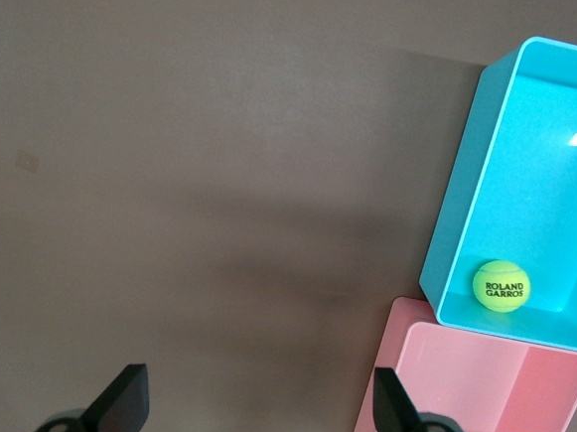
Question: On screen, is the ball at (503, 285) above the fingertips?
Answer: yes

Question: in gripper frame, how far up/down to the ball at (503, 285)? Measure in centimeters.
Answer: down: 4.0 cm

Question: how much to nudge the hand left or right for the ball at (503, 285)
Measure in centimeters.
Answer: right: 28.8 cm

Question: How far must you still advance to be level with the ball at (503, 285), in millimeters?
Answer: around 322 mm

